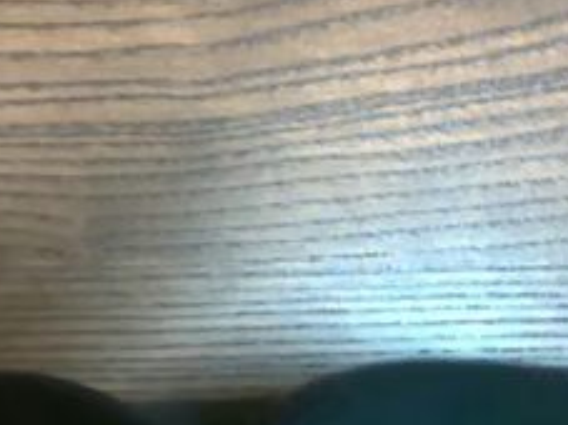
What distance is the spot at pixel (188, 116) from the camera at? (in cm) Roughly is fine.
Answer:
~22 cm
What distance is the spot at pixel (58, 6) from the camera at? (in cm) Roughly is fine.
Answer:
~22 cm
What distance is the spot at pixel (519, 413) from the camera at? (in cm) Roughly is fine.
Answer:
~21 cm
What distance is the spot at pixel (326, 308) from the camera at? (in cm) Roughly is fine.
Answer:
~21 cm
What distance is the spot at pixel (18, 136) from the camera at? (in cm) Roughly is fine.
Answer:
~21 cm
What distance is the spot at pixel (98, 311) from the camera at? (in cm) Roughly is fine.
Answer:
~20 cm
